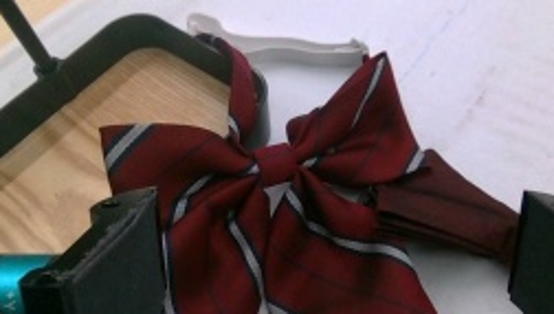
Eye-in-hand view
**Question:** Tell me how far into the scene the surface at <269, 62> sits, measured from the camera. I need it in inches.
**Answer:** Roughly 10.5 in from the viewpoint.

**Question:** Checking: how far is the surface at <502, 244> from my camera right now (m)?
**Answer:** That's 0.175 m.

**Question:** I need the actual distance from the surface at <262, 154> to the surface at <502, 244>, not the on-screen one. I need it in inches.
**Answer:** ~3.8 in

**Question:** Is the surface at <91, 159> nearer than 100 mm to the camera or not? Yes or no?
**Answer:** No.

